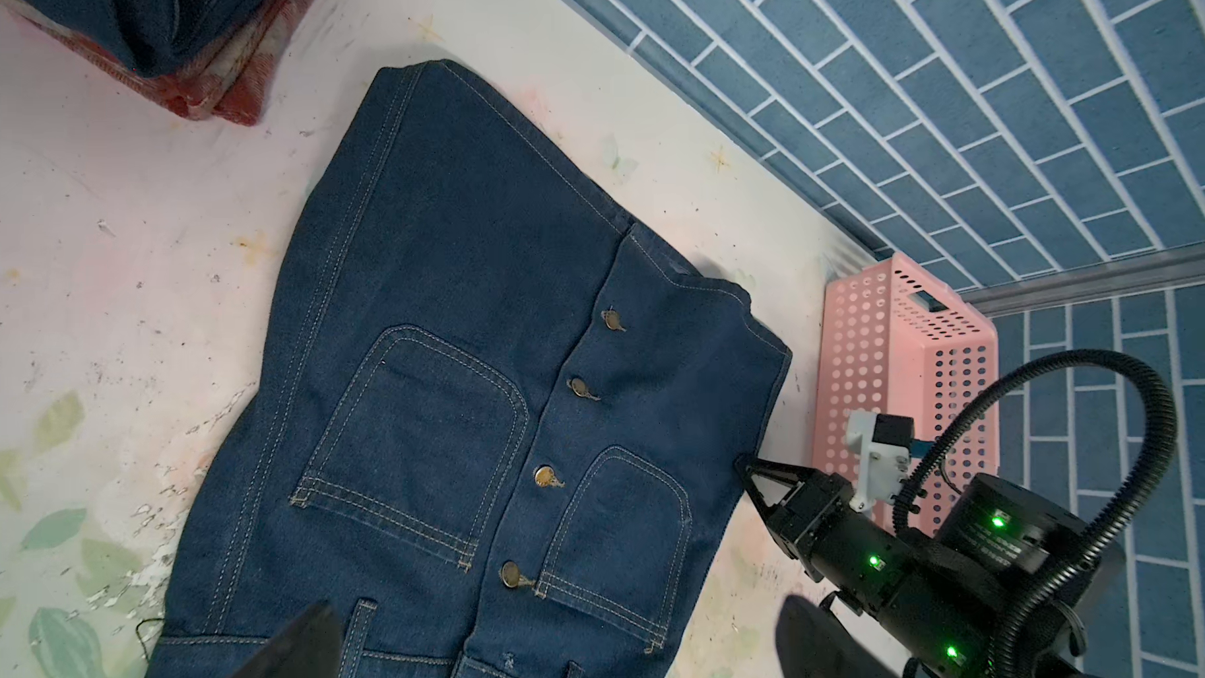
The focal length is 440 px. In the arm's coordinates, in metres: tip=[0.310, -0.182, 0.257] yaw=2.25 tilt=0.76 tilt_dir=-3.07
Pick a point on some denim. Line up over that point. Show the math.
Denim: at (463, 256)
Where the gripper would land: (378, 481)
Offset right in the image ~ 0.054 m
Offset up in the image ~ 0.159 m
Image right, in the arm's axes = (cos(yaw), sin(yaw)) = (cos(2.25), sin(2.25)) = (-0.628, 0.778)
Image up, in the arm's axes = (-sin(yaw), cos(yaw)) = (-0.778, -0.628)
Move = offset right * image right + offset up * image up = 0.054 * (-0.628, 0.778) + 0.159 * (-0.778, -0.628) = (-0.158, -0.058) m
Target = tip + move = (0.310, -0.182) + (-0.158, -0.058) = (0.152, -0.240) m
Distance to move = sqrt((-0.158)**2 + (-0.058)**2) = 0.168 m
Lined up before the move (within 0.02 m)? 0.168 >= 0.02, so no
